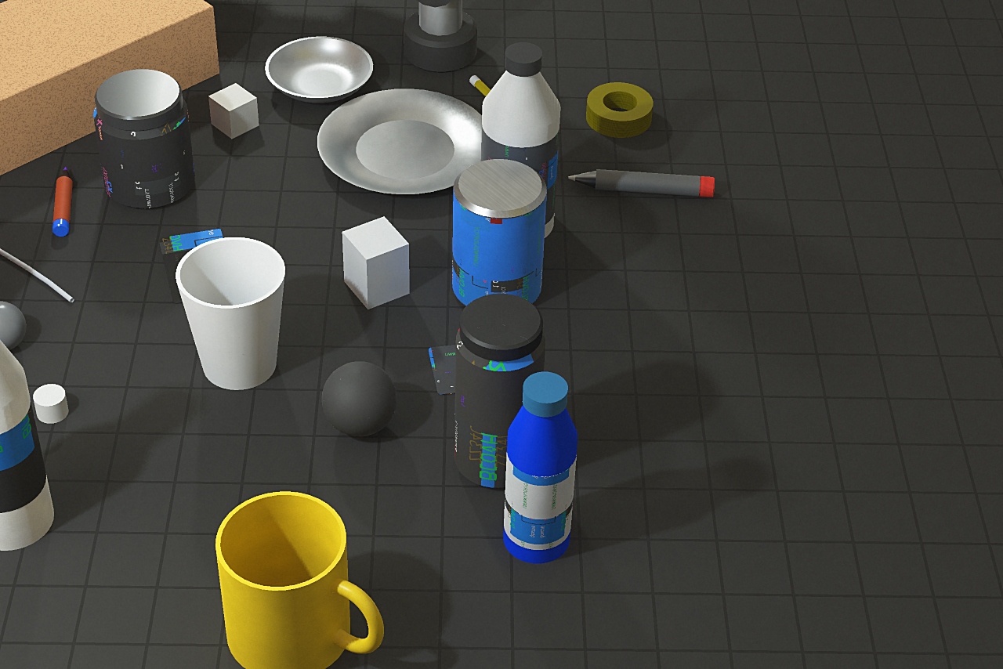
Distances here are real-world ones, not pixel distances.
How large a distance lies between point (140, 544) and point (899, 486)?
559 mm

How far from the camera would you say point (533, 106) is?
4.816ft

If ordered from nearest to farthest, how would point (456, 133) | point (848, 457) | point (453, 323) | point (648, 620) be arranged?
point (648, 620), point (848, 457), point (453, 323), point (456, 133)

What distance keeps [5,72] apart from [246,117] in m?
0.213

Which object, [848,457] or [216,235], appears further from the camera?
[216,235]

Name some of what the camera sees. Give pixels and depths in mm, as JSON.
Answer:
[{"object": "mug", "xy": [284, 557], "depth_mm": 1255}, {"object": "jar", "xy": [493, 380], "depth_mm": 1266}]

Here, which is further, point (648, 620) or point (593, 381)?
point (593, 381)

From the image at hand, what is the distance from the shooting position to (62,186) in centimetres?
157.4

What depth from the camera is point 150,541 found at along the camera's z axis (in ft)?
4.269

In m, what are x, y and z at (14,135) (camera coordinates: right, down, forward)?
(-0.426, -0.174, 1.592)

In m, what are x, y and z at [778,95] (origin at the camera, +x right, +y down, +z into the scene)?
(0.263, -0.227, 1.726)

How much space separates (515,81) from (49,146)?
448mm

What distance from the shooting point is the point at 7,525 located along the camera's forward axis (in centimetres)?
127.4

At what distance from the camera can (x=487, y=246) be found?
1434mm

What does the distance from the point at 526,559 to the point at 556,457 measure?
10.7cm

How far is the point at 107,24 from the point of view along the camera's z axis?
5.412 feet

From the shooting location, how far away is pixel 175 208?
157.8 cm

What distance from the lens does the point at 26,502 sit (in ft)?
4.165
